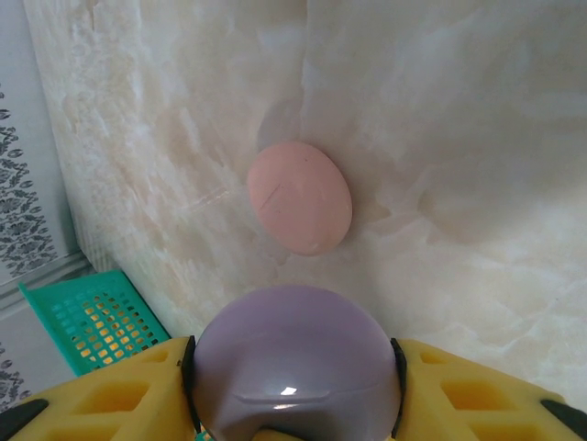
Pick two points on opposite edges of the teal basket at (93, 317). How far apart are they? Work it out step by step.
Physical size ≈ 10.9 cm
Edges: (53, 339), (134, 287)
Size in the image = sqrt((134 - 53)^2 + (339 - 287)^2) = 96 px
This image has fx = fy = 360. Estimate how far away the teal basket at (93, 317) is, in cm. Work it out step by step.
Depth = focal length * physical size / size in the image = 360 * 10.9 / 96 = 40.9 cm
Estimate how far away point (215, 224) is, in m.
0.238
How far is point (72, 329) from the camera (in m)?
0.408
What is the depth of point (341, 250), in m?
0.163
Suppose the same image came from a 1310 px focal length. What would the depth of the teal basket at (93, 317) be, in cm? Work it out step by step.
Depth = focal length * physical size / size in the image = 1310 * 10.9 / 96 = 148.7 cm
